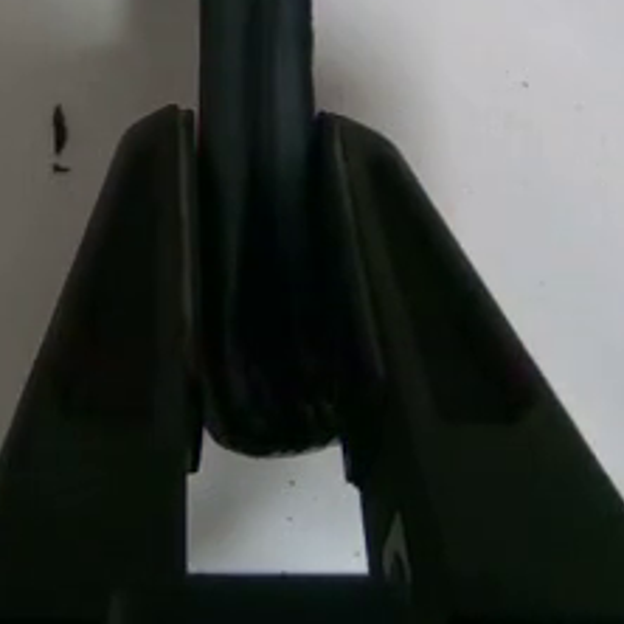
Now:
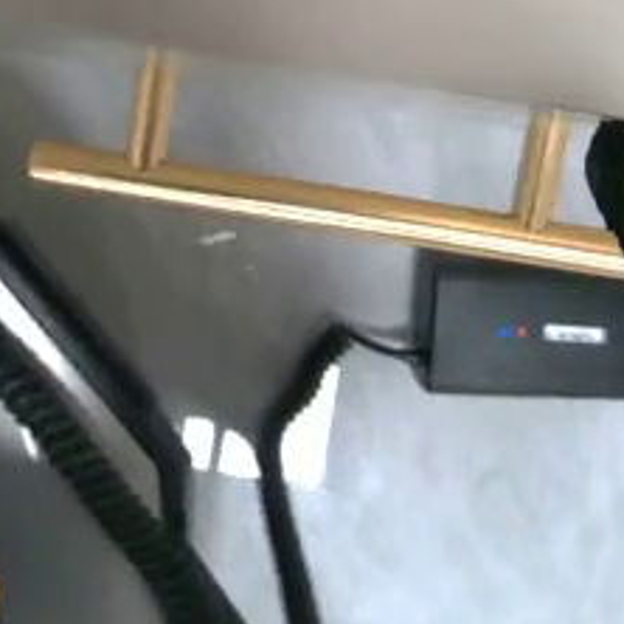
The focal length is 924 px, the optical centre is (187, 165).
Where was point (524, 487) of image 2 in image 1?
out of view
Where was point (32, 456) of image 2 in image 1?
out of view
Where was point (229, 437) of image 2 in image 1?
out of view
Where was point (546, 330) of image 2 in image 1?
out of view
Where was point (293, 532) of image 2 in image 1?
out of view
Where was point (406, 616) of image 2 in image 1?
out of view
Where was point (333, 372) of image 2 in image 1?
out of view
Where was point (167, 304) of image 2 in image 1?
out of view
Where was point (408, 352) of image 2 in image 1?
out of view
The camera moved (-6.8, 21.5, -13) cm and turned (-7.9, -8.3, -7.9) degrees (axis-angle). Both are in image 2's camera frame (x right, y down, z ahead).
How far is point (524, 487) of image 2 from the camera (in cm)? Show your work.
Match in image 1: out of view, so can't triangulate
Estimated depth ~ 68.0 cm
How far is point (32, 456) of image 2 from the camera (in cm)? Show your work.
Match in image 1: out of view, so can't triangulate
Estimated depth ~ 42.9 cm
